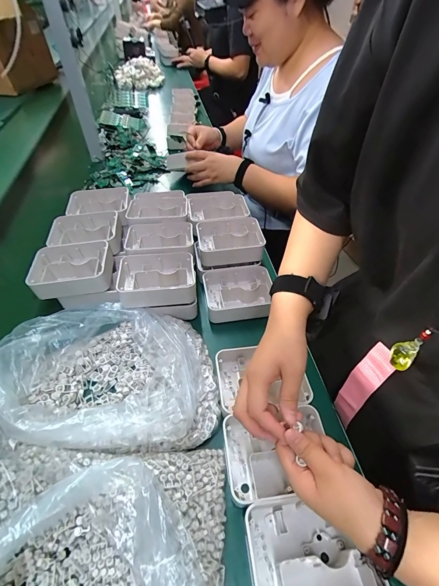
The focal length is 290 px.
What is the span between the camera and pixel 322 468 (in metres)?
0.255

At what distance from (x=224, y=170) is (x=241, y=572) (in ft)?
2.459

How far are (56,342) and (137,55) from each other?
1.669 metres

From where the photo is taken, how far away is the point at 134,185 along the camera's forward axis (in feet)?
2.724

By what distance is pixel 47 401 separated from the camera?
399 mm

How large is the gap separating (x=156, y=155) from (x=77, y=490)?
90.3cm

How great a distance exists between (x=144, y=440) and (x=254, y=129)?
813mm

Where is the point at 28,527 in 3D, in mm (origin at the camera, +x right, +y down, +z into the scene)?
(-160, 197, 247)

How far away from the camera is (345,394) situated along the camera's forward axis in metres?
0.377

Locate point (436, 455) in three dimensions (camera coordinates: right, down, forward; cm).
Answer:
(19.4, 14.5, 26.2)

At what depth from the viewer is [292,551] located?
32.1 cm

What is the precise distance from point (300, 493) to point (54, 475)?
253 mm

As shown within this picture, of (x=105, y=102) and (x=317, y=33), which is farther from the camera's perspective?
(x=105, y=102)

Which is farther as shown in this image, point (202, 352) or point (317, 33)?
point (317, 33)

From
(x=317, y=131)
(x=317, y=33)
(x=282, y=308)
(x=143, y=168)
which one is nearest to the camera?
(x=317, y=131)

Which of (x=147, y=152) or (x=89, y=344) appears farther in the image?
(x=147, y=152)

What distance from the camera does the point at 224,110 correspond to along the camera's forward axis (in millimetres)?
1573

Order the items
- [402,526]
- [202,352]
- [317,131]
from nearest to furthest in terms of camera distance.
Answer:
[402,526], [317,131], [202,352]

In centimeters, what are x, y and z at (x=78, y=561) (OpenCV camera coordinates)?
(-14.3, 27.4, 30.0)

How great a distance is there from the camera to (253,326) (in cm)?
53.6

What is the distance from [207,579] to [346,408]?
23.9 cm

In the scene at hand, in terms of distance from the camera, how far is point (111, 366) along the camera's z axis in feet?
1.494

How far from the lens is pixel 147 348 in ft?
1.493
